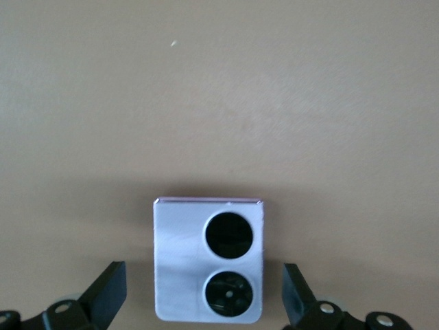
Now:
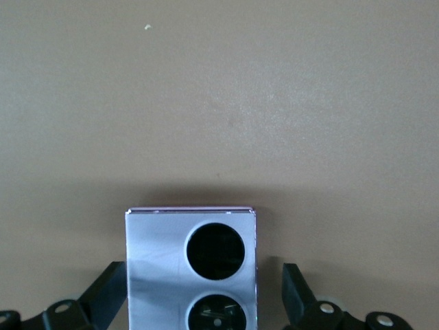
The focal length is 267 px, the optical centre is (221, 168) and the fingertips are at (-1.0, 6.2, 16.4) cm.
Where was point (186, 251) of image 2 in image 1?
[204, 235]
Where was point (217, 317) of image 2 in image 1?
[229, 289]
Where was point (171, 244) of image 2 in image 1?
[192, 229]
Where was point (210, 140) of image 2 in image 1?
[226, 142]
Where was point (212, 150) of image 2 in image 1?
[227, 150]
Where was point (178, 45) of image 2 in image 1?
[200, 59]
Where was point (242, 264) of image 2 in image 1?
[251, 246]
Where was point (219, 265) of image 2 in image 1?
[232, 247]
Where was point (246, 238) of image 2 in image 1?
[255, 225]
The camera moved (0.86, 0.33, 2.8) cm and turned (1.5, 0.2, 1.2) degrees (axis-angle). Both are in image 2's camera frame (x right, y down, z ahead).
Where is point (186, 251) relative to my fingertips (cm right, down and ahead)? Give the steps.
Match in image 1: (204, 235)
Lens distortion: small
With the camera's turn undone = (204, 235) rotated by (-1.5, -0.2, -1.2) degrees = (204, 243)
Parallax in x = 204 - 186 = 18 px
Pixels from centre = 204 - 221 = -17 px
Depth = (focal length * move right - pixels from centre * move ahead) / parallax = (267 * 0.86 - (-17) * 2.8) / 18 = (229.62 - (-47.6)) / 18 = 277.22 / 18 = 15.4 cm
Right of the camera = (x - centre x) * depth / focal length = (186 - 221) * 15.4 / 267 = -2.0 cm
Down from the camera = (y - centre y) * depth / focal length = (251 - 168) * 15.4 / 267 = 4.8 cm
From the fingertips = (right, down, depth) - fingertips = (-2.0, 4.8, 15.4) - (-1.0, 6.2, 16.4) = (-1.0, -1.4, -1.0) cm
Between the fingers? maybe
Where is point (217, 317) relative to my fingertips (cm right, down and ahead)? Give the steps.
Match in image 1: (229, 289)
Lens distortion: small
With the camera's turn undone = (229, 289) rotated by (-1.5, -0.2, -1.2) degrees = (231, 297)
Parallax in y = 297 - 317 = -20 px
Pixels from centre = 297 - 168 = 129 px
Depth = (focal length * move down - pixels from centre * move ahead) / parallax = (267 * 0.33 - 129 * 2.8) / (-20) = (88.11 - 361.2) / (-20) = -273.09 / (-20) = 13.7 cm
Right of the camera = (x - centre x) * depth / focal length = (217 - 221) * 13.7 / 267 = -0.2 cm
Down from the camera = (y - centre y) * depth / focal length = (317 - 168) * 13.7 / 267 = 7.6 cm
From the fingertips = (right, down, depth) - fingertips = (-0.2, 7.6, 13.7) - (-1.0, 6.2, 16.4) = (0.8, 1.4, -2.7) cm
Between the fingers? maybe
